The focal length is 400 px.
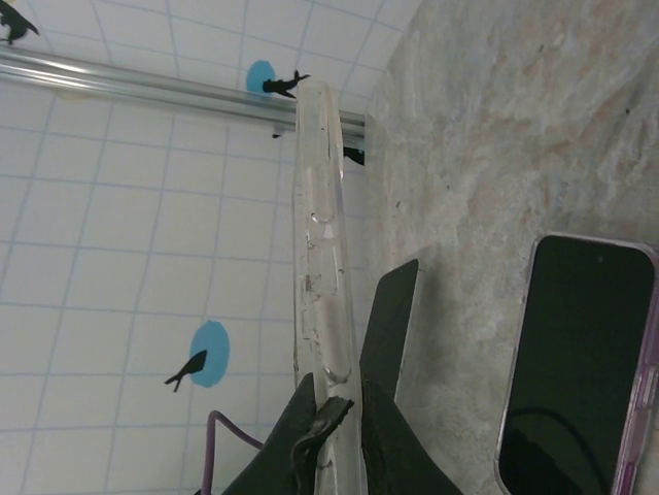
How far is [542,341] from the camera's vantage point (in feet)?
0.69

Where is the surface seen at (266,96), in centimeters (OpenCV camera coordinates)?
(-10.5, -23.7, 62.9)

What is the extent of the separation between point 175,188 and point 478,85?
43.0 centimetres

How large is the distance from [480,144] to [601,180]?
0.391 ft

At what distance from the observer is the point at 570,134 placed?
222 millimetres

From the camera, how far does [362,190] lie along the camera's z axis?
0.65m

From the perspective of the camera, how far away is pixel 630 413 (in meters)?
0.16

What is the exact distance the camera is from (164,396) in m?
0.49

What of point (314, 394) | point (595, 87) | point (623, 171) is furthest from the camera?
point (595, 87)

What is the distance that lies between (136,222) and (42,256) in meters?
0.12

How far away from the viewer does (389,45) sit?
1.739 feet

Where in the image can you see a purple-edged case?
(577, 361)

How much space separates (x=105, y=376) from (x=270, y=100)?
0.45 metres

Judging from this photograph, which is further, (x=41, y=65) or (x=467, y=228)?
(x=41, y=65)

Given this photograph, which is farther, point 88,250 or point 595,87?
point 88,250

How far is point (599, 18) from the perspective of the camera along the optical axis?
212 millimetres

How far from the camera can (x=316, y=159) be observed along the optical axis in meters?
0.12

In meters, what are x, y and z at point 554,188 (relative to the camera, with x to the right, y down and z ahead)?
(0.127, -0.034, 0.230)

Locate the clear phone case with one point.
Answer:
[321,258]
